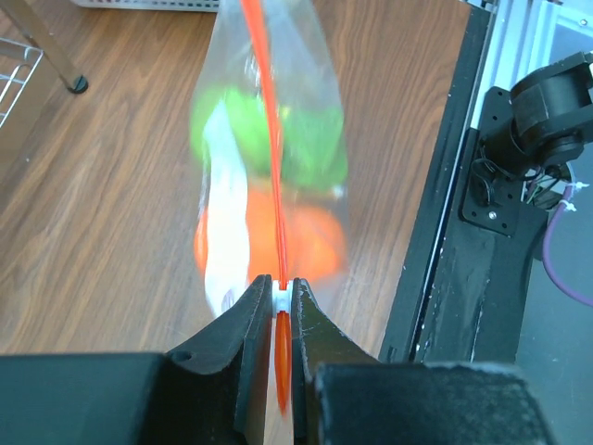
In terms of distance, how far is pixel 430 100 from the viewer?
480 mm

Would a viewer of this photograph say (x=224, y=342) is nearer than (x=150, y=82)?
Yes

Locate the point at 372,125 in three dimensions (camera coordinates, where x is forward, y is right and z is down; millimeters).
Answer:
(457, 88, -127)

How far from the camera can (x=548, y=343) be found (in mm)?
410

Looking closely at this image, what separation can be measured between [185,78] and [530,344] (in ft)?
1.677

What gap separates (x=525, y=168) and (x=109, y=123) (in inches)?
18.92

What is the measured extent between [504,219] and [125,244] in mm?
439

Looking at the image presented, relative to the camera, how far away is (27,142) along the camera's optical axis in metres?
0.393

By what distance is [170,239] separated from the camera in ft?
1.274

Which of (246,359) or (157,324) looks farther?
(157,324)

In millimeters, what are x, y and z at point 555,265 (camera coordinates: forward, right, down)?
(435, 308, 49)

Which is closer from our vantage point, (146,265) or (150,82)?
(146,265)

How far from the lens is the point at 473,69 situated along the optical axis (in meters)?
0.502

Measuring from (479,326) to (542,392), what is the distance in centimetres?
9.7

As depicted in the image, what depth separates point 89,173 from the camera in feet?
1.293

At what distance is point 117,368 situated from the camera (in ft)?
0.110

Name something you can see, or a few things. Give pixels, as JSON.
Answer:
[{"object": "bag", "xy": [269, 176]}]

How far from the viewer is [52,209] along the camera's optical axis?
37.9 centimetres
